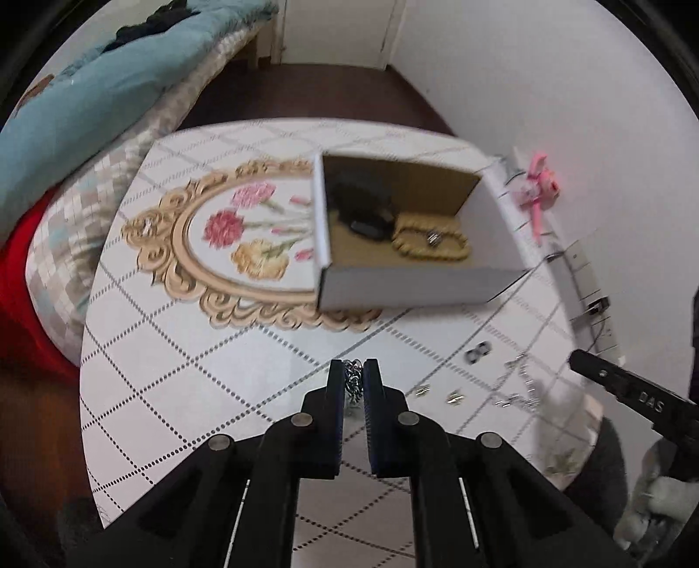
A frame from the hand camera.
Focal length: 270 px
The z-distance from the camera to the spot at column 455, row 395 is 208 mm.
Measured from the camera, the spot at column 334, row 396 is 86 mm away.
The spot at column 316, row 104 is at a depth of 1141 mm.
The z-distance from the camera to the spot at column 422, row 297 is 217 mm.
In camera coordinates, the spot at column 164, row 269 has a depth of 207 mm.
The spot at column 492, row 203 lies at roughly 230 mm from the camera.
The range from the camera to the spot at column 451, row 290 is 212 mm.
